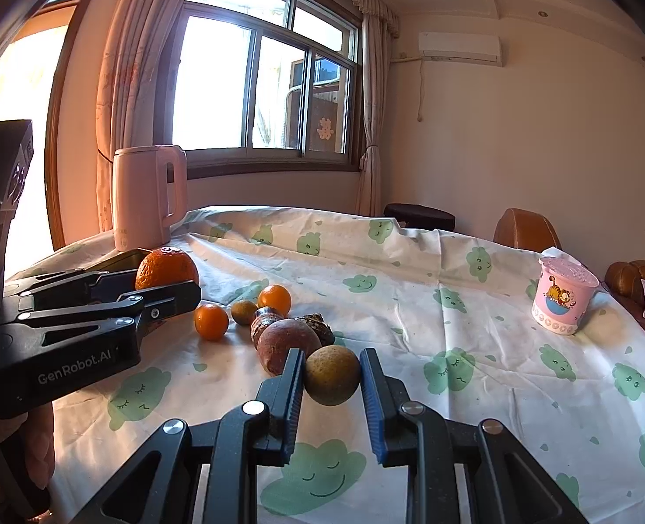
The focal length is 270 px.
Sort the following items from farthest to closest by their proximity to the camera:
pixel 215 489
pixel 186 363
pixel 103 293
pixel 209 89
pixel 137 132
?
pixel 209 89 > pixel 137 132 > pixel 186 363 > pixel 103 293 > pixel 215 489

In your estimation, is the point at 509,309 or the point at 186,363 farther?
the point at 509,309

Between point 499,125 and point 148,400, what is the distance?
265.9 cm

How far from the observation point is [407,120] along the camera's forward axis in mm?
2255

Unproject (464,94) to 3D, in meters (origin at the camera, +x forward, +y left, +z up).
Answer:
(1.847, -1.266, 1.563)

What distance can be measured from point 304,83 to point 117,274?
204.3 centimetres

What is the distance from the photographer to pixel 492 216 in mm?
2023

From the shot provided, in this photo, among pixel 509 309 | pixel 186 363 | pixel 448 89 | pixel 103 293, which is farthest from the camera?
pixel 448 89

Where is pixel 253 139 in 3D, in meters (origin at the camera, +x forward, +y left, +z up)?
(1.512, 0.427, 0.764)

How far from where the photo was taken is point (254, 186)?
1547 millimetres

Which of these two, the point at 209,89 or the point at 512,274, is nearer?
the point at 512,274

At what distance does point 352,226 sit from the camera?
0.461m

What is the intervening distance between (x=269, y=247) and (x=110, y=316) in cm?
36.3

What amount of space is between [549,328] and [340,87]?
96.93 inches

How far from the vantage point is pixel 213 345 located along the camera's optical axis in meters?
0.226

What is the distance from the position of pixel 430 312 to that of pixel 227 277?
0.893ft

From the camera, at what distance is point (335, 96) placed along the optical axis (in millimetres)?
2057

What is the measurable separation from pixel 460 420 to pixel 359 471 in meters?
0.087

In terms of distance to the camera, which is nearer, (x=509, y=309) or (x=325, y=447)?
(x=325, y=447)

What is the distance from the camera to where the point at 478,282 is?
0.363m

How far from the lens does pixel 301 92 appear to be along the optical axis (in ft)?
5.630

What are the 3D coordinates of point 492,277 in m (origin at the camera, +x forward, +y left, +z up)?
(0.361, -0.267, -0.019)

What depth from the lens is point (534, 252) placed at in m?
0.387
